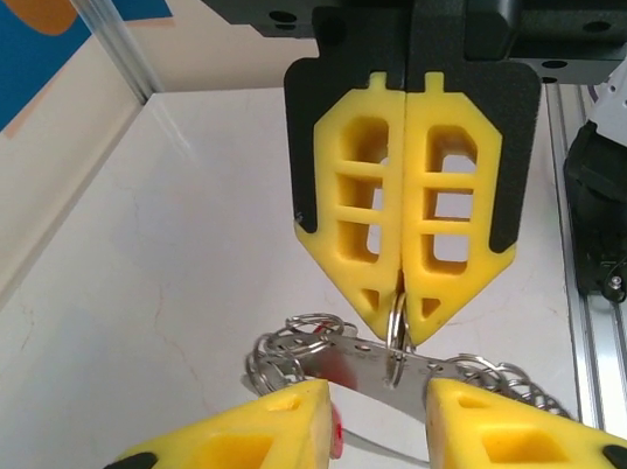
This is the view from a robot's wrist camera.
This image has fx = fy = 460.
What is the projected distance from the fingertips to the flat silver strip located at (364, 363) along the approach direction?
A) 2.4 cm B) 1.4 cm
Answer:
A
